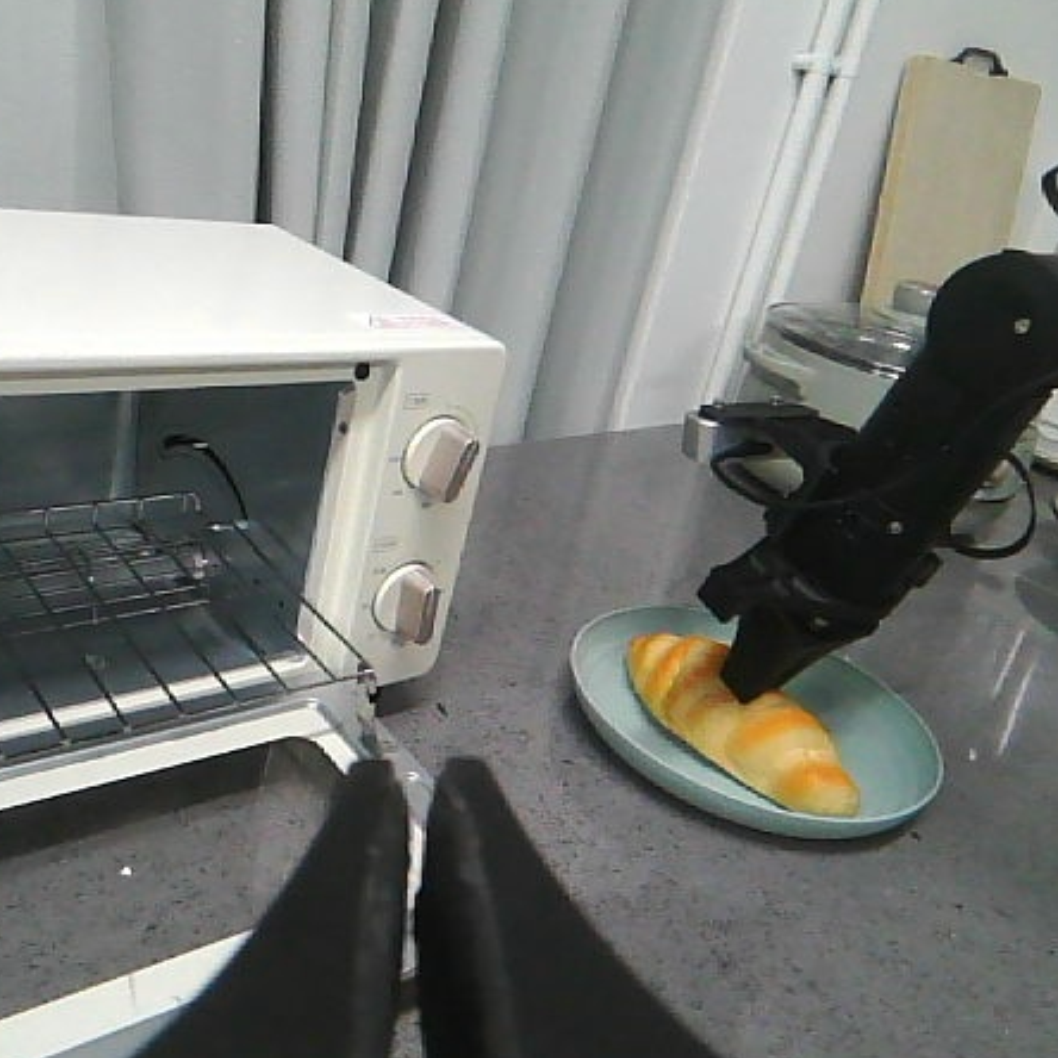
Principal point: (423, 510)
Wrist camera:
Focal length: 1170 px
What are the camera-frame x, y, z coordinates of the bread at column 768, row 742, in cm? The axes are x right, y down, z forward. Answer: (17.3, 11.6, 59.1)
